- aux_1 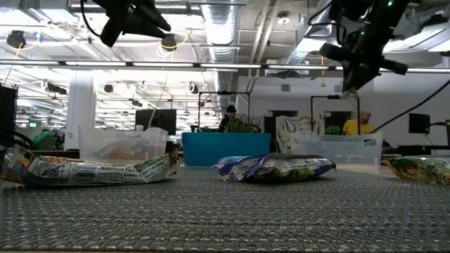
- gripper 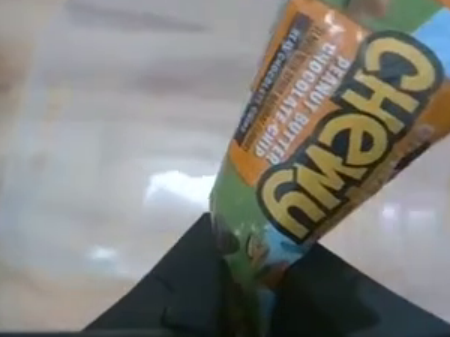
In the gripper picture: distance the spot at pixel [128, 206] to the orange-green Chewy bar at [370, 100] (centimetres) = 24
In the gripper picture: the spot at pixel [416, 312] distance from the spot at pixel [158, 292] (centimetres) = 3
